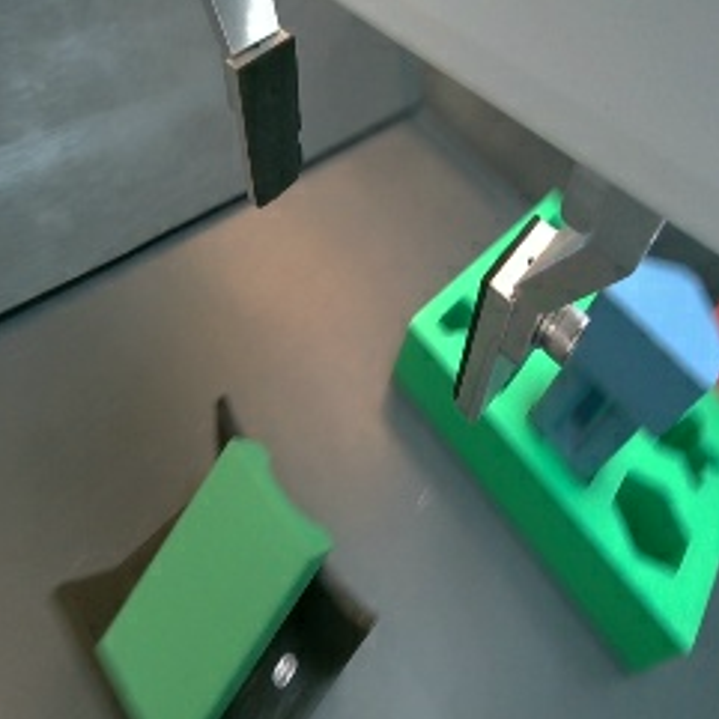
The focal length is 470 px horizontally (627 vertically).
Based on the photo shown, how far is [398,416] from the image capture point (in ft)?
1.207

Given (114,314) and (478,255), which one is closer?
(114,314)

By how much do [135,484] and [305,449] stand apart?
0.114 metres

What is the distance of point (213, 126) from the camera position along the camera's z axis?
0.415 metres

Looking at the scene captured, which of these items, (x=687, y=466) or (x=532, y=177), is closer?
(x=687, y=466)

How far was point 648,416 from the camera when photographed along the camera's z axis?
260mm

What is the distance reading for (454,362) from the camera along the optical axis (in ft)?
1.114

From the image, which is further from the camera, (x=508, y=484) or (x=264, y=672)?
(x=508, y=484)

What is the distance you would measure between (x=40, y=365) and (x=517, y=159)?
0.497 metres

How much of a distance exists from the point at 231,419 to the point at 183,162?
8.84 inches

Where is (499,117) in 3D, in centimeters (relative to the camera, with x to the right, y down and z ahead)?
(16.2, -20.9, 54.1)

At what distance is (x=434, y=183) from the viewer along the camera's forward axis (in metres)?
0.527

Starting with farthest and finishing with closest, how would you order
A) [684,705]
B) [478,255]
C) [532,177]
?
1. [532,177]
2. [478,255]
3. [684,705]

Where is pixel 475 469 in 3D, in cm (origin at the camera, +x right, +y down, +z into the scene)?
(8.7, 6.2, 35.3)

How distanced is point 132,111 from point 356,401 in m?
0.254

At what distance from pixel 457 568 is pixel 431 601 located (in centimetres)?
2.8

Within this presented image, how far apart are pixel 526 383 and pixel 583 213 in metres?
0.266

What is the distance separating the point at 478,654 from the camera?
0.297 metres

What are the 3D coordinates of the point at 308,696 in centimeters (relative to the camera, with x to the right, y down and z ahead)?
(-2.8, 14.1, 25.7)

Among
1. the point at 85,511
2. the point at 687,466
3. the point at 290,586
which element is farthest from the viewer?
the point at 687,466

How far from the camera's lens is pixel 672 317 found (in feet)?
0.825

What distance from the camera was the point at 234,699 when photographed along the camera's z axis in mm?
247

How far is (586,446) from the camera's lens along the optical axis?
0.304 meters
